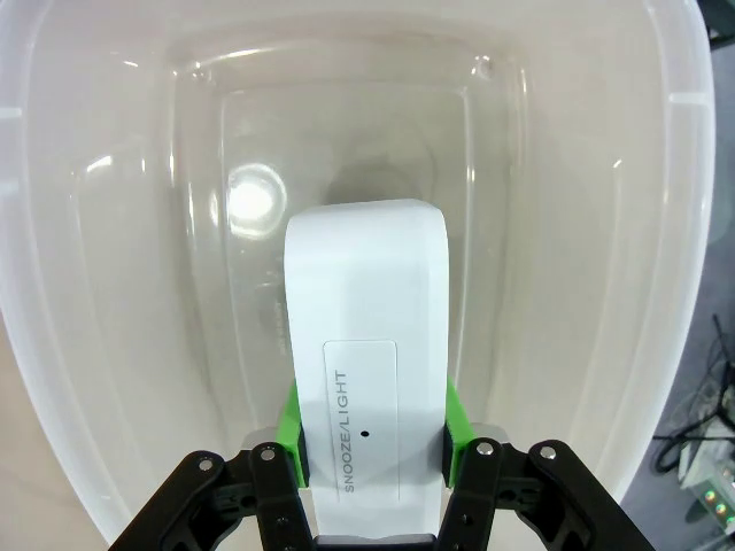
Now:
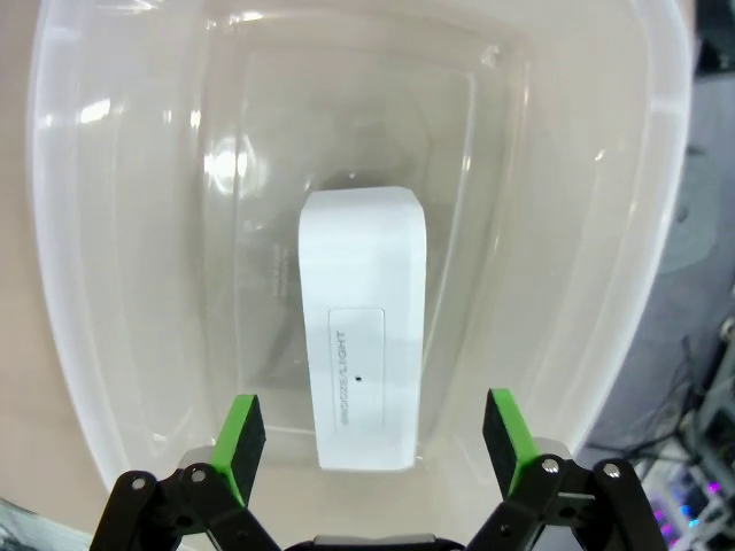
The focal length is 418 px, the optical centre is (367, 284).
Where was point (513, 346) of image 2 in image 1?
[546, 374]
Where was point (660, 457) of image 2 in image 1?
[706, 437]
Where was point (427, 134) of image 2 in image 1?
[425, 158]
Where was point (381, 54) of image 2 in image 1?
[362, 77]
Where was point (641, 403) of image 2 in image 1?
[679, 387]
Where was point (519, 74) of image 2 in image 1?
[515, 76]
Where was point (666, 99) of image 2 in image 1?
[687, 90]
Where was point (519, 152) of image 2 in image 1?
[527, 163]
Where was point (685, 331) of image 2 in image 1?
[712, 308]
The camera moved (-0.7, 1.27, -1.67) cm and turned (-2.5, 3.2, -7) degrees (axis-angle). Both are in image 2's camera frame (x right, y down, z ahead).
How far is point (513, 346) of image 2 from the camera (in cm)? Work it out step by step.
Match in image 1: (546, 374)
Lens distortion: too large to triangulate
Depth by eye ≈ 21.2 cm
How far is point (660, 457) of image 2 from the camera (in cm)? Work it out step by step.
Match in image 1: (706, 437)
Lens distortion: too large to triangulate
Depth by eye ≈ 174.6 cm
